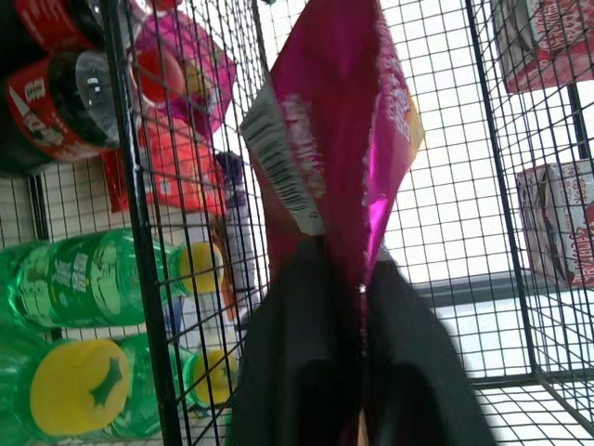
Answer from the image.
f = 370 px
**Question:** At what distance from the camera does the spot at pixel (32,207) appear? Measure in centimeters. No need to be exact. Write numbers in words.
**Answer:** twenty-nine centimetres

**Question:** What is the distance between the camera and the magenta-pink chip bag near (339,139)? Measure in centimeters. No need to be exact. Write numbers in words.
**Answer:** eight centimetres

**Question:** is the spot at pixel (277,162) nearer to camera compared to the spot at pixel (436,342)
**Answer:** no

**Question:** I need to know if the spot at pixel (370,59) is closer than 4 centimetres to the camera.
**Answer:** no

**Question:** From the camera, how far is the spot at pixel (364,201)? Measure in centimeters. No need to be exact. Write numbers in words.
**Answer:** seven centimetres

**Question:** How far into the scene is the spot at pixel (323,85), counting from the camera? Measure in centimeters. No need to be exact. Write numbers in words.
**Answer:** eight centimetres

